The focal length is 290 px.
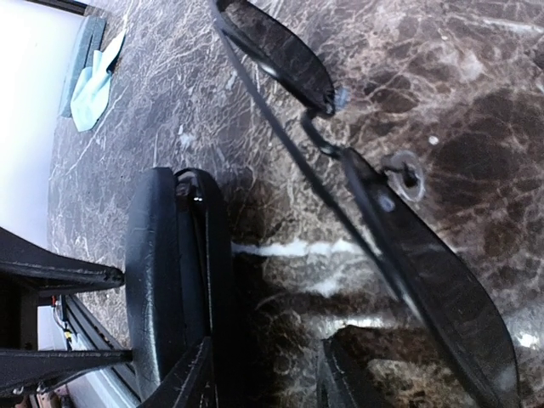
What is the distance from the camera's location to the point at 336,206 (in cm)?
9.8

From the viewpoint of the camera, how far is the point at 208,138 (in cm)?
14.7

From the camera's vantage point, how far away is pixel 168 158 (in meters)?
0.173

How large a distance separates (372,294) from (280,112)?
0.079 metres

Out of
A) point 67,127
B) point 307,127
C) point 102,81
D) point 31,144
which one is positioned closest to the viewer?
point 307,127

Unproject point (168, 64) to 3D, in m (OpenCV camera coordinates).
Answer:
(-0.069, -0.101, 0.186)

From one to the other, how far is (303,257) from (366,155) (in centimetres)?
4.3

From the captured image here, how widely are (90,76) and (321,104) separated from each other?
39.9 cm

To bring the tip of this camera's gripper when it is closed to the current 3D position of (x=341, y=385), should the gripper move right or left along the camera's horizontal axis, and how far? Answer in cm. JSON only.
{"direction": "right", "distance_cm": 2.1}

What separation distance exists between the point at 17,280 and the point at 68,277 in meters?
0.043

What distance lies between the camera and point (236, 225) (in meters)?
0.130

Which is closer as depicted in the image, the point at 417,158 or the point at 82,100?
the point at 417,158

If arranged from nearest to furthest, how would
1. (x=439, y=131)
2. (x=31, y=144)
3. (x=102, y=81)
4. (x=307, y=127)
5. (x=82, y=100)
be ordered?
(x=439, y=131), (x=307, y=127), (x=102, y=81), (x=82, y=100), (x=31, y=144)

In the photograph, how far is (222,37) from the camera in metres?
0.147

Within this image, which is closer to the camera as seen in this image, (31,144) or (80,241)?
(80,241)

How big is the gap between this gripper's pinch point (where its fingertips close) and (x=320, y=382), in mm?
25

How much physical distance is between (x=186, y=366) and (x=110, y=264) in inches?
8.03

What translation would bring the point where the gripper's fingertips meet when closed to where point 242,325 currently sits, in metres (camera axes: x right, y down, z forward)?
(-0.010, 0.003, 0.031)

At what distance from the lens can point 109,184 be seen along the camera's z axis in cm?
24.9

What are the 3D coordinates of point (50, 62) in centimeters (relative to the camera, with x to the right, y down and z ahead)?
(-59.6, -39.6, 59.5)

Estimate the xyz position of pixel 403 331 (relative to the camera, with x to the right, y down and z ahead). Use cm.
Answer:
(4.4, 4.0, 7.9)

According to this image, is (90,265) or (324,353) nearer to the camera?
(324,353)

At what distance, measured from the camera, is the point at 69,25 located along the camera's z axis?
62.0 centimetres

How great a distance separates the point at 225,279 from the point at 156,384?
0.046 metres

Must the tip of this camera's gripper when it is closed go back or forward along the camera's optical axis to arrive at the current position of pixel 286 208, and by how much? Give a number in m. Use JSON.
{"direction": "forward", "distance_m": 0.019}

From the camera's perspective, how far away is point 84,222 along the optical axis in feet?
1.013

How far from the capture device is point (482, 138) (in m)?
0.066
